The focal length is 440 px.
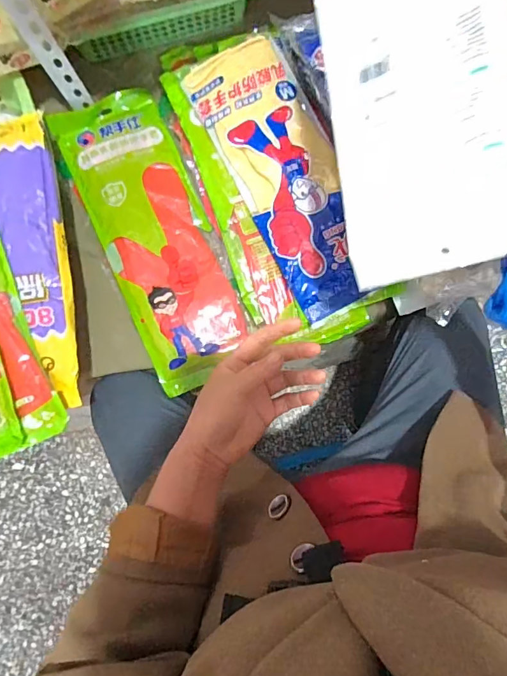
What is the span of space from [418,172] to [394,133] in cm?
4.7

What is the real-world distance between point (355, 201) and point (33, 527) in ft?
3.445

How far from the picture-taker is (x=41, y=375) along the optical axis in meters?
0.521

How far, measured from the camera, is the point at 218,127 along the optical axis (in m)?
0.632

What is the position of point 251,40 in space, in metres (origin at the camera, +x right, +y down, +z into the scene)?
(0.002, -0.405, 0.656)

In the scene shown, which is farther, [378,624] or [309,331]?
[309,331]

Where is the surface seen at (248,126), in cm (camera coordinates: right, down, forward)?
(-0.3, -27.8, 62.6)

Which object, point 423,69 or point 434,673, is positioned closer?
point 434,673

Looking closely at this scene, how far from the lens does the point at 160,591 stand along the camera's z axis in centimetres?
34.4

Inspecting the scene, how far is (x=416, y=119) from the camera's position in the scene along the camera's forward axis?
41.2cm

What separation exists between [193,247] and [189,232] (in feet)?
0.074

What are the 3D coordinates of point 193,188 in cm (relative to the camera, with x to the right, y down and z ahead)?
(-8.3, -21.3, 67.6)

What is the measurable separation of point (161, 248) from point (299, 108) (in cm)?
27.0

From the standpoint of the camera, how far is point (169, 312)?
25.02 inches

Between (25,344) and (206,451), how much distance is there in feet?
0.919

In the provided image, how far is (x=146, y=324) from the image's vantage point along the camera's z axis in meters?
0.639

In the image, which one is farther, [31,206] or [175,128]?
[175,128]

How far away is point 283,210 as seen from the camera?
0.608m

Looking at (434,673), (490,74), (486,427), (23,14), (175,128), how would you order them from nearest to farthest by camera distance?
(434,673)
(490,74)
(486,427)
(23,14)
(175,128)

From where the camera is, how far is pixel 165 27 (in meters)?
0.706

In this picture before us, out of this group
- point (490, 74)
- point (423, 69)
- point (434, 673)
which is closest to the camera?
point (434, 673)

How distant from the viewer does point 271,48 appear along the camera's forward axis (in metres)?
0.648

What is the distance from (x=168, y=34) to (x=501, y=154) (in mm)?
563
